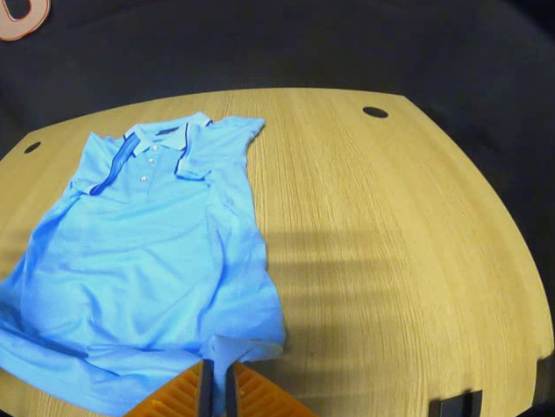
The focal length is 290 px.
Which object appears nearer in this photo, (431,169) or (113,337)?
(113,337)

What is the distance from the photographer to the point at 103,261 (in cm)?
25.0

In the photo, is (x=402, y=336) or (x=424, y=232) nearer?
(x=402, y=336)

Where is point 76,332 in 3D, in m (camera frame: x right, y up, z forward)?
(-0.181, -0.127, 0.186)

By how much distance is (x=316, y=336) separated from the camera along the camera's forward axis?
21.1cm

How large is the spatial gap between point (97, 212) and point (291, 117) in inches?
14.94

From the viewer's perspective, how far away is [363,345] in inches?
8.07

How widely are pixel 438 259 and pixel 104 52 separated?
0.761 meters

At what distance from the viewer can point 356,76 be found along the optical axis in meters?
0.595

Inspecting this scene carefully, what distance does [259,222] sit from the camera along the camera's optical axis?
304mm

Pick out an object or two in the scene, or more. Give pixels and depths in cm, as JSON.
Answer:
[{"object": "table", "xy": [405, 255], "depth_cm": 27.3}, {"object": "shirt", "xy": [151, 271], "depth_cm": 24.4}]

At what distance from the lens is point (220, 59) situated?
54.7 cm

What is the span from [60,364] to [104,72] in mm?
697

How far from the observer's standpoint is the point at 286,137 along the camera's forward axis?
1.457ft

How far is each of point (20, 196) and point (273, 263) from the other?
0.478 meters

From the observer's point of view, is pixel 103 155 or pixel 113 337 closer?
pixel 113 337

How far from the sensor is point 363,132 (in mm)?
465

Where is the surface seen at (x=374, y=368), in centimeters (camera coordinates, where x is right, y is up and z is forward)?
(9.0, -14.2, 18.9)
